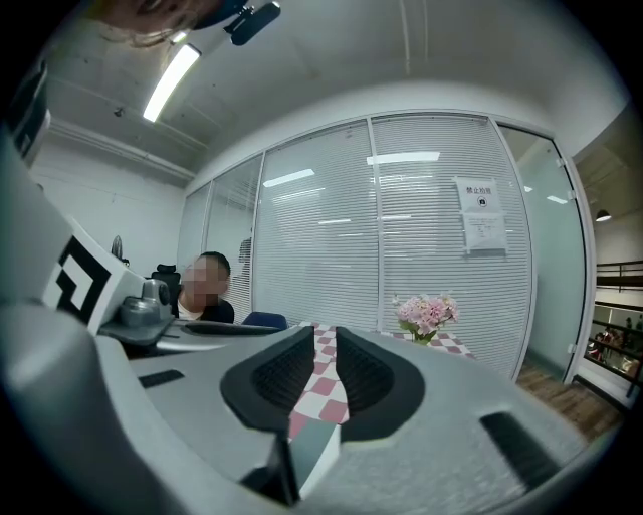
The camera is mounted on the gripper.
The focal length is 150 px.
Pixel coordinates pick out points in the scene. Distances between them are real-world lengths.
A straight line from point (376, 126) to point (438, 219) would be 901 mm long.
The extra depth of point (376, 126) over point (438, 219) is 199 mm.
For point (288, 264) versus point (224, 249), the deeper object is point (224, 249).
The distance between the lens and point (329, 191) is 1083 mm.
